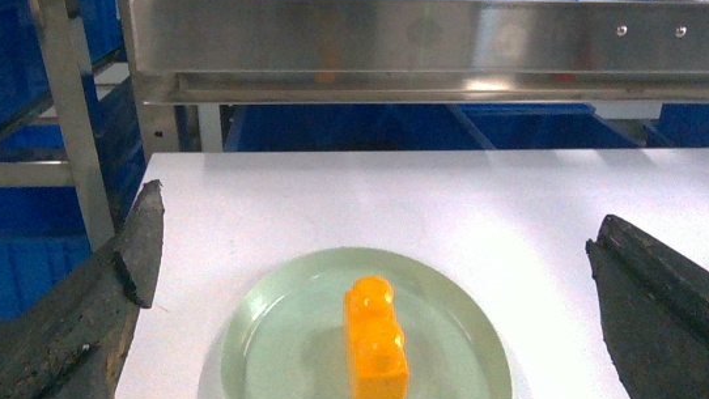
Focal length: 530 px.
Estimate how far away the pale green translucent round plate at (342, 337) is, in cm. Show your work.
Physical span ≈ 18.3 cm
Edge pixels: (224, 337), (497, 337)
Apparent span = 497 − 224 = 273 px
Depth = focal length × physical span ÷ apparent span = 530 × 18.3 ÷ 273 = 35.5 cm
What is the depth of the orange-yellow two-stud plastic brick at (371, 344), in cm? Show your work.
Physical span ≈ 3.3 cm
Edge pixels: (347, 348), (403, 340)
Apparent span = √((403 − 347)² + (348 − 340)²) = 57 px
Depth = focal length × physical span ÷ apparent span = 530 × 3.3 ÷ 57 = 30.7 cm
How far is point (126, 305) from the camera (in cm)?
8.7
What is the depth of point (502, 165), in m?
0.549
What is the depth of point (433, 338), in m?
0.365
